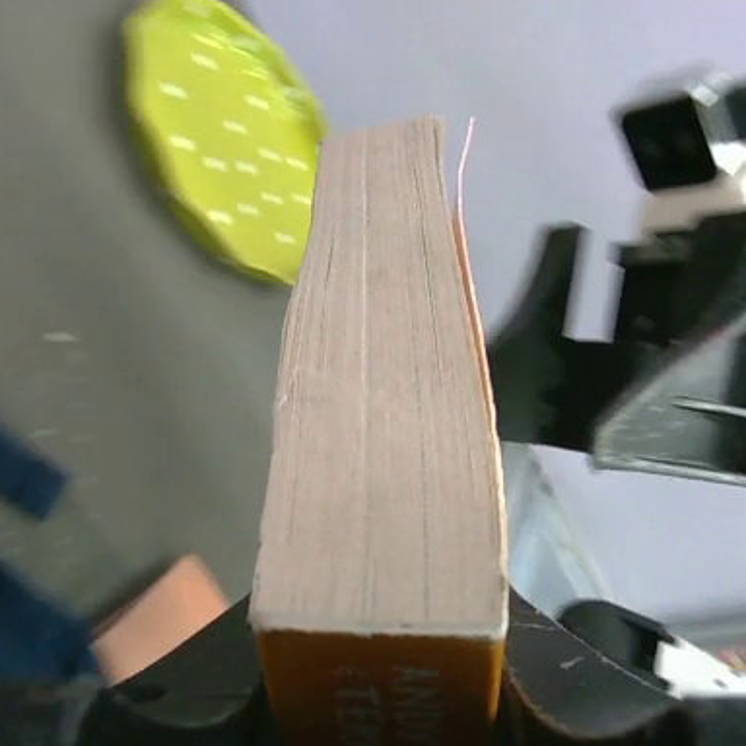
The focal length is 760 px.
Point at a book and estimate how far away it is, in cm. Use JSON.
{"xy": [387, 373], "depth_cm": 8.7}
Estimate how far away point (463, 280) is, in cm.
10.1
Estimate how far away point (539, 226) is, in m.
0.624
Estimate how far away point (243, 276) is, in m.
0.483
